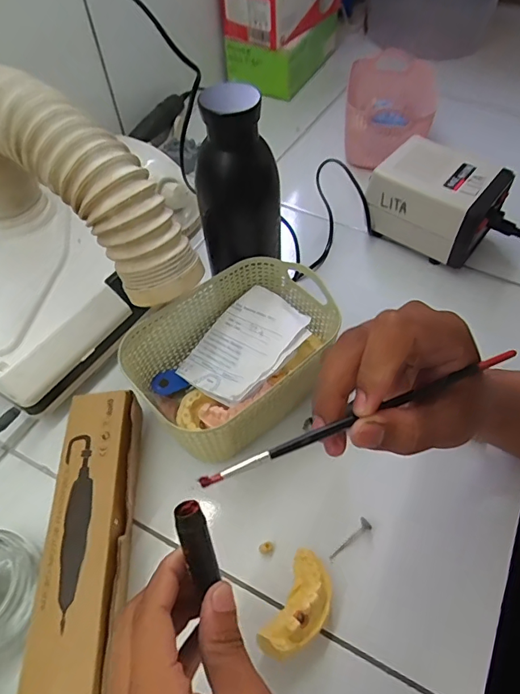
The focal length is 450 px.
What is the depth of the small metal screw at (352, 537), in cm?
34.9
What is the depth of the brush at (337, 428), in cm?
22.2
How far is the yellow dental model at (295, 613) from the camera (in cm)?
31.2
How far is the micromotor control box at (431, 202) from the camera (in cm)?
52.4
